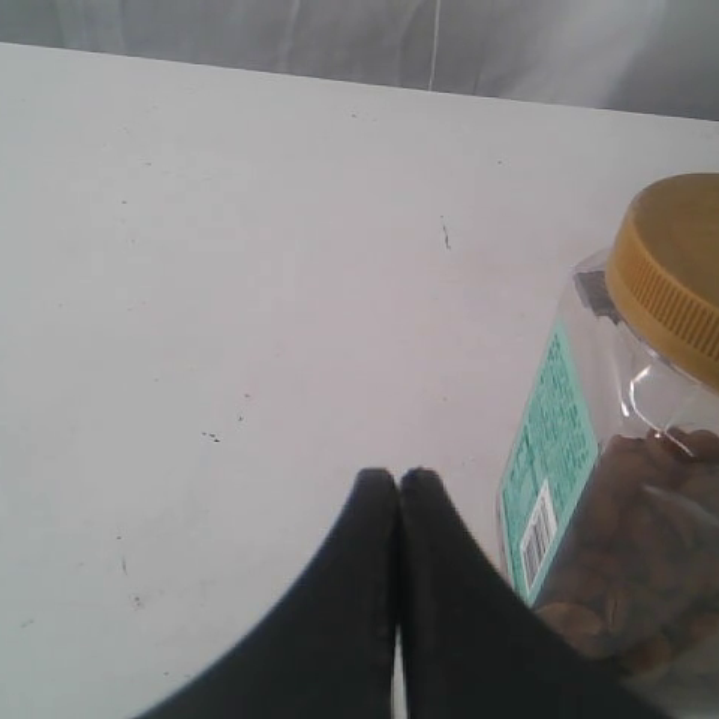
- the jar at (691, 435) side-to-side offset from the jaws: 71 mm right
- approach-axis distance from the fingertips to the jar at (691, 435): 58 mm
